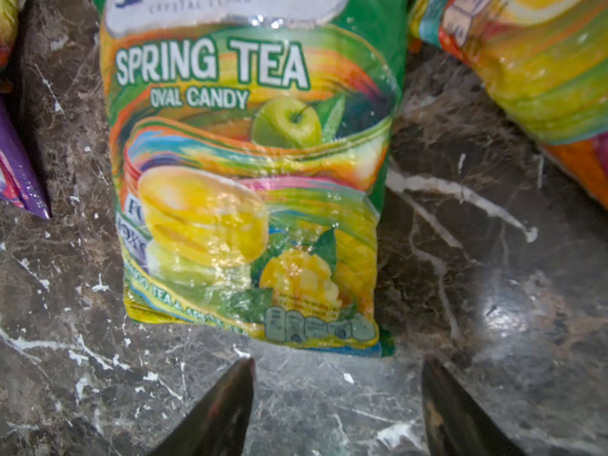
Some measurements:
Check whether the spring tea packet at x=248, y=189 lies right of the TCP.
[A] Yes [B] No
B
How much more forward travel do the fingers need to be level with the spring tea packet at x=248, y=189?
1.7 centimeters
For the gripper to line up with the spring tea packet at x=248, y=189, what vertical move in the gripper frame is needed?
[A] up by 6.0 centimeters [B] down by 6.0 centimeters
A
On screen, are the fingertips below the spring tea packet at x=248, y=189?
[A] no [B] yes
B
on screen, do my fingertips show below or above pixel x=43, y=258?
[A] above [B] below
B
